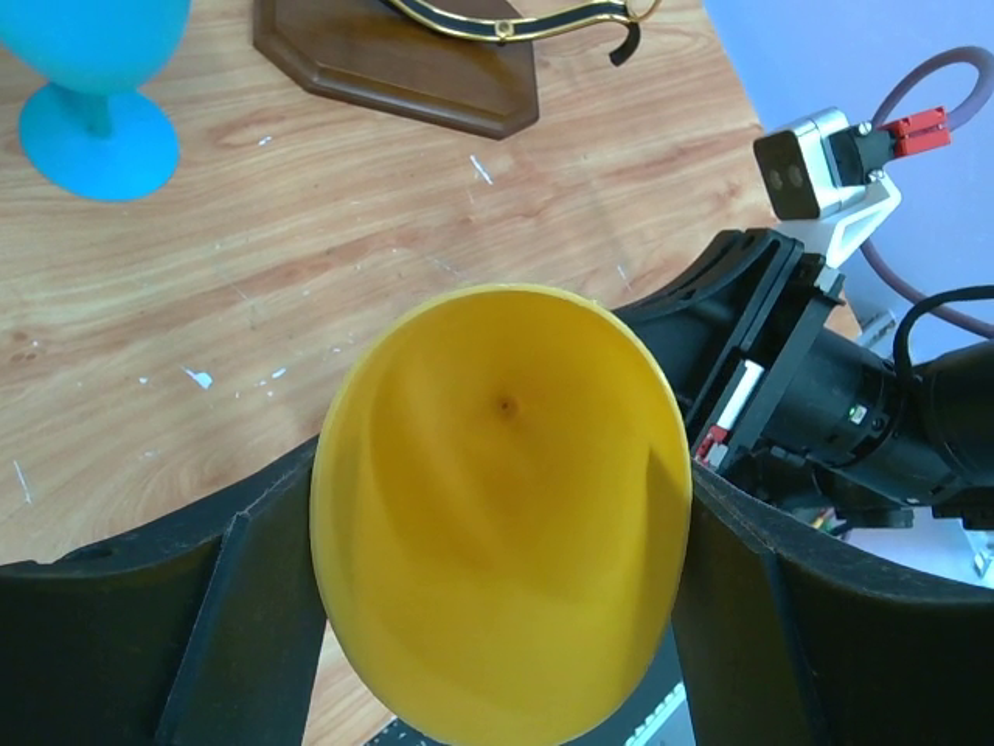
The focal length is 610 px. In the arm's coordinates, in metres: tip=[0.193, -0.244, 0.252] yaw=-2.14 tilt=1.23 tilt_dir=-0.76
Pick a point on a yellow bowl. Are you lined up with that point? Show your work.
Yellow bowl: pixel (502, 485)
Going straight down, the gripper lands at: (481, 461)
Offset right in the picture ~ 0.007 m
Offset up in the picture ~ -0.007 m
Picture right, in the arm's axes = (cos(yaw), sin(yaw)) = (cos(-2.14), sin(-2.14)) = (-0.539, -0.842)
Picture up, in the arm's axes = (-sin(yaw), cos(yaw)) = (0.842, -0.539)
Move = offset right * picture right + offset up * picture up = 0.007 * (-0.539, -0.842) + (-0.007) * (0.842, -0.539) = (-0.010, -0.002) m
New position = tip + move = (0.193, -0.244) + (-0.010, -0.002) = (0.183, -0.246) m
Length of the move = sqrt((-0.010)**2 + (-0.002)**2) = 0.010 m
Lined up (within 0.02 m)? 0.010 < 0.02, so yes
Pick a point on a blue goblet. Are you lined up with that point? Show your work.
Blue goblet: pixel (95, 135)
Going straight down, the gripper lands at: (481, 461)
Offset right in the picture ~ -0.144 m
Offset up in the picture ~ 0.197 m
Picture right, in the arm's axes = (cos(yaw), sin(yaw)) = (cos(-2.14), sin(-2.14)) = (-0.539, -0.842)
Picture up, in the arm's axes = (-sin(yaw), cos(yaw)) = (0.842, -0.539)
Move = offset right * picture right + offset up * picture up = -0.144 * (-0.539, -0.842) + 0.197 * (0.842, -0.539) = (0.243, 0.015) m
New position = tip + move = (0.193, -0.244) + (0.243, 0.015) = (0.436, -0.229) m
Length of the move = sqrt(0.243**2 + 0.015**2) = 0.243 m
Lined up (within 0.02 m)? 0.243 >= 0.02, so no
